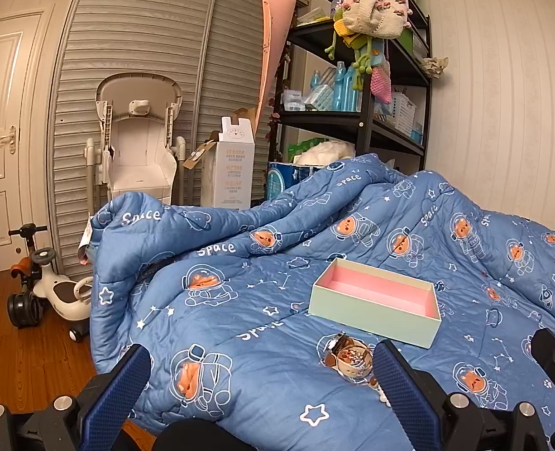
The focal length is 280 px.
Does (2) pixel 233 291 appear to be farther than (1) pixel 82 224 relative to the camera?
No

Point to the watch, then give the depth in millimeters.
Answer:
[346,357], 305 millimeters

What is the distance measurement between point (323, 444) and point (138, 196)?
46.6 centimetres

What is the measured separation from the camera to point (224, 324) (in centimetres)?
33.2

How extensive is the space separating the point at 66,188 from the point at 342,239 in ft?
4.54

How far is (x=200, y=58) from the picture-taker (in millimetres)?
1486

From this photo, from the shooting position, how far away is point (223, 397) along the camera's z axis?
24.2 cm

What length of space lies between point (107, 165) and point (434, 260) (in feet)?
4.46

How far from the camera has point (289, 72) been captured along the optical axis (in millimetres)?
1997

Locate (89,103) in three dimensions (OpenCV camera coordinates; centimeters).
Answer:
(-96.1, -68.5, 112.0)

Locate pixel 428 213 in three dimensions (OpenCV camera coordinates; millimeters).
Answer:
(382, -42, 635)

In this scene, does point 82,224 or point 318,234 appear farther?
point 82,224

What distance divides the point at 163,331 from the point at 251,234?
29.8 centimetres

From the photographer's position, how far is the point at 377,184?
73.9cm

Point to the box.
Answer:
[376, 303]

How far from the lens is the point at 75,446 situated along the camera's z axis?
3.7cm

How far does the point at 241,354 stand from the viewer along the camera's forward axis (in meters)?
0.28

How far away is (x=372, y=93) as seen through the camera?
878 mm

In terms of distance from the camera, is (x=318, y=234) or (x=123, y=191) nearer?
(x=318, y=234)
